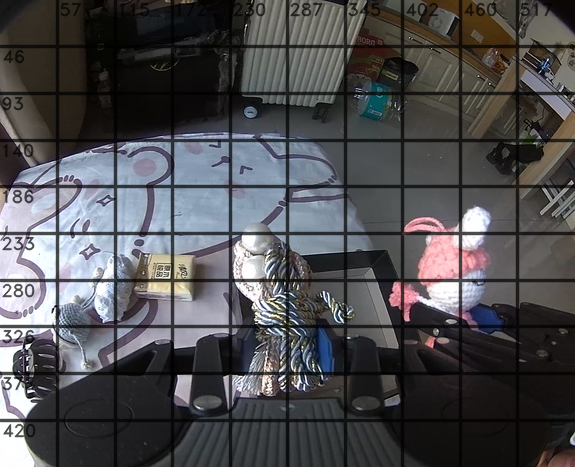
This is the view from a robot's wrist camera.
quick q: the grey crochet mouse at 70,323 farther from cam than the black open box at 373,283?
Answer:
no
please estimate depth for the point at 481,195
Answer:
about 0.973 m
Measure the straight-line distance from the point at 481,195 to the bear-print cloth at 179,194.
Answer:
about 1.232 m
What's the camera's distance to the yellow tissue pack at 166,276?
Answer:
about 0.298 m
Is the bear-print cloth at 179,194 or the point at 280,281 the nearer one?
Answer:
the point at 280,281
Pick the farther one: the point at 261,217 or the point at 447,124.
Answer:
the point at 447,124
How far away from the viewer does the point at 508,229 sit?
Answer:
about 0.913 m
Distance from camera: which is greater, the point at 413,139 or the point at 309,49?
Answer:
the point at 413,139
